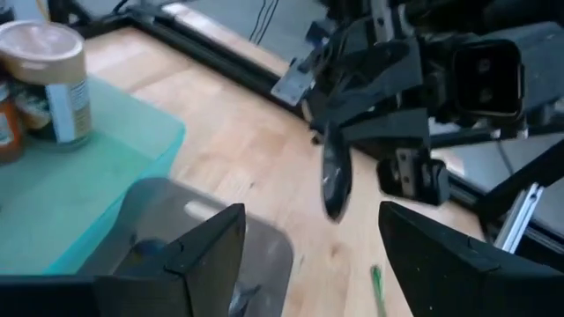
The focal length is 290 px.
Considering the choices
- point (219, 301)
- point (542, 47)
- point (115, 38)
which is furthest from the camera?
point (115, 38)

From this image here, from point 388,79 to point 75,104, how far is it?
0.909ft

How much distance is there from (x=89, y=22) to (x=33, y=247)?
1.174ft

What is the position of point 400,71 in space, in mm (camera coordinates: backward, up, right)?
(-173, 55, 71)

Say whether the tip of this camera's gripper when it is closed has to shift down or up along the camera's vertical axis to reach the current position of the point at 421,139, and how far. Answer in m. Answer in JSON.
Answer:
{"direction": "up", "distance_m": 0.034}

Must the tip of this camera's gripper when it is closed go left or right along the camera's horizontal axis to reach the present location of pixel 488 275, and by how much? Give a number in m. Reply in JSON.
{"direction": "right", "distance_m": 0.030}

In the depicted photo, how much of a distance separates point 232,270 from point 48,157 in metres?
0.30

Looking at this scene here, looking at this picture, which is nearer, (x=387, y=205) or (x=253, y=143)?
(x=387, y=205)

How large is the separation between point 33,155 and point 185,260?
1.051 ft

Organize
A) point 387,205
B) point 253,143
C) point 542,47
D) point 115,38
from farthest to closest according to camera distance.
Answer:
point 115,38 > point 253,143 > point 542,47 > point 387,205

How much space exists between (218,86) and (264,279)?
0.34m

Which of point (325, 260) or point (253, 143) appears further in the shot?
point (253, 143)

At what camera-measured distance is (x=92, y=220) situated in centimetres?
26.5

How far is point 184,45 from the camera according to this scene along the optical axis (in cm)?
50.1

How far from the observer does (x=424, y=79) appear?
178 mm

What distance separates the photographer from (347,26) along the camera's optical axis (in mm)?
207

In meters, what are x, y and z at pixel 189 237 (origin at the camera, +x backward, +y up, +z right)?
(-0.076, -0.020, -0.025)

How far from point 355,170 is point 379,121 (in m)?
0.30

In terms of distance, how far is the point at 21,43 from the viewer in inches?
8.87

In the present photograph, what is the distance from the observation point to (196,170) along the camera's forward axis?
0.35 m

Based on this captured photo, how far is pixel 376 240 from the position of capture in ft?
1.26

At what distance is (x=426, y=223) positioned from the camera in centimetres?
8.2

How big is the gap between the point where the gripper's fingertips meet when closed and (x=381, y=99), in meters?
0.10

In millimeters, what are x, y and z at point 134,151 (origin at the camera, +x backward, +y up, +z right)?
(-333, 13, -176)

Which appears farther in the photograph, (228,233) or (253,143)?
(253,143)

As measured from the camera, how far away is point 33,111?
252mm

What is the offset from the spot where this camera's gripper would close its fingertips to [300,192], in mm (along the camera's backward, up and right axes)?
(-282, -23, 13)
